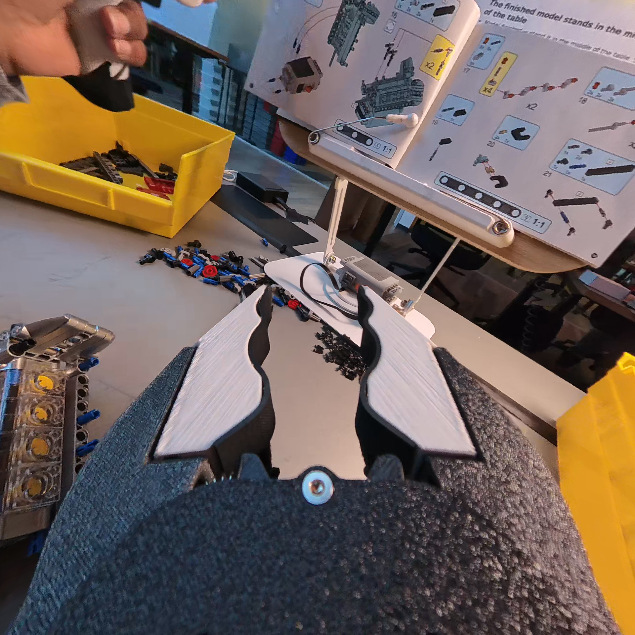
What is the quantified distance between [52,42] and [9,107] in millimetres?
231

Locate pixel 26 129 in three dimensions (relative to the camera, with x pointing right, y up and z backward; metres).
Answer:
(-0.353, 0.228, -0.323)

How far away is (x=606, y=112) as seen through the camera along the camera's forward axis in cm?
19.4

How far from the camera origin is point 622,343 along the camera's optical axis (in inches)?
52.06

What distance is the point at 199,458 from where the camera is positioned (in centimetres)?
6.1

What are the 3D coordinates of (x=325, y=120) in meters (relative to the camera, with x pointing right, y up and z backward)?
(0.008, 0.188, -0.255)

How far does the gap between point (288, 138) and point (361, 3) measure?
0.119 metres

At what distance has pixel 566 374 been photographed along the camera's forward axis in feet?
6.144

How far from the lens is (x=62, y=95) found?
36.4cm

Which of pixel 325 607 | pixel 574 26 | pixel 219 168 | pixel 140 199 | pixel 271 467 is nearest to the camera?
pixel 325 607

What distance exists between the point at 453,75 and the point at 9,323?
0.396 meters

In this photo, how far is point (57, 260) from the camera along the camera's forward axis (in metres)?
0.249

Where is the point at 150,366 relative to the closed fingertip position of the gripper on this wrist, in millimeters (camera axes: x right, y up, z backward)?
(-125, -51, -47)

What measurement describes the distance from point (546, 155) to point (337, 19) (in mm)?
209

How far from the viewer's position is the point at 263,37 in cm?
25.2

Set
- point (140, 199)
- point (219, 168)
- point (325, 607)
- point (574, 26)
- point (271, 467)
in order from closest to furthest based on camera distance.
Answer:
1. point (325, 607)
2. point (271, 467)
3. point (574, 26)
4. point (140, 199)
5. point (219, 168)

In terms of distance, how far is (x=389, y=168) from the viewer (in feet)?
0.776

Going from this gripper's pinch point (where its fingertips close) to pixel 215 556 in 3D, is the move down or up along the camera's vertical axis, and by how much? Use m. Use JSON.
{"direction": "down", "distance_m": 0.053}

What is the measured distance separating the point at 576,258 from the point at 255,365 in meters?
0.256

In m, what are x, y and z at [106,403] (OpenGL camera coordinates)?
(-0.135, -0.055, -0.170)

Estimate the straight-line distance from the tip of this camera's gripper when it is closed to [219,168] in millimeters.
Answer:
437

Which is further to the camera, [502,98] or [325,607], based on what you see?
[502,98]

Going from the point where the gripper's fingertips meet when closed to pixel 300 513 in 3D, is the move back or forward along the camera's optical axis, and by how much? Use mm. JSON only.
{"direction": "back", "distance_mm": 104}

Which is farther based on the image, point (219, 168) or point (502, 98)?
point (219, 168)

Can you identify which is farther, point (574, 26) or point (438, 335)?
point (438, 335)

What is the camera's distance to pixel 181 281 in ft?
0.935

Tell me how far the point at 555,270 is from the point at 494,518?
9.58 inches
